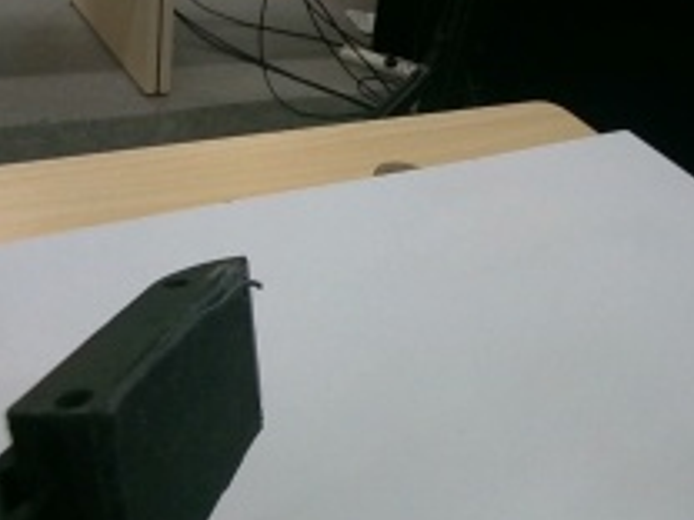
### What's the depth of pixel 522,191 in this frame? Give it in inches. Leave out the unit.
21.1

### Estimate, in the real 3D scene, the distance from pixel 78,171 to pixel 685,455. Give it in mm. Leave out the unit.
405

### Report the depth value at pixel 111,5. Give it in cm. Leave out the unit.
191.6

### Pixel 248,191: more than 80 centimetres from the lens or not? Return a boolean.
false

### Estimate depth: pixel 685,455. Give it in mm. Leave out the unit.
360

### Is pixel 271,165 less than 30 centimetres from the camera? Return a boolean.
false

